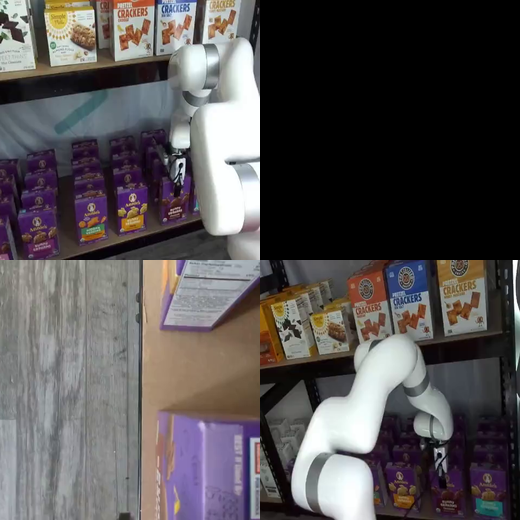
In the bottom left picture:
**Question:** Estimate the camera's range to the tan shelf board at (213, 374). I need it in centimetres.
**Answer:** 30.2 centimetres

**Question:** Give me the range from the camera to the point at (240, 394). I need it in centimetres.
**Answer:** 30.1 centimetres

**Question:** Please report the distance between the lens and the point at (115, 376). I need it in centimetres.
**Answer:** 37.3 centimetres

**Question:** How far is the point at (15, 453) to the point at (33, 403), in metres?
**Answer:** 0.058 metres

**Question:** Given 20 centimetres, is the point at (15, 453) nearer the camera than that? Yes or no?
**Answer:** No

